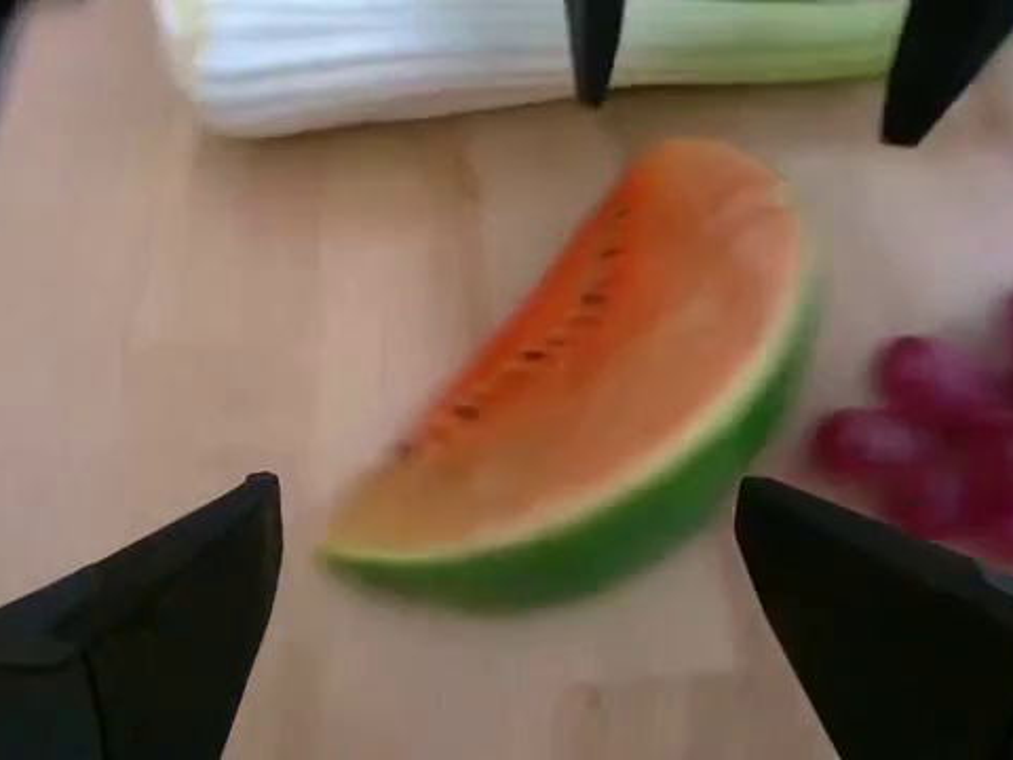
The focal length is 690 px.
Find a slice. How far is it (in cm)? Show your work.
Location: (600, 402)
Edge pixels: (445, 603), (788, 205)
Apparent size = √((788 - 445)² + (603 - 205)²) = 525 px
Physical size ≈ 11.3 cm
Distance = focal length × physical size / apparent size = 690 × 11.3 / 525 = 14.9 cm
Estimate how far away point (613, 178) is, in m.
0.204
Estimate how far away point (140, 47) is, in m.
0.223
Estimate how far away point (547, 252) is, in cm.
19.0
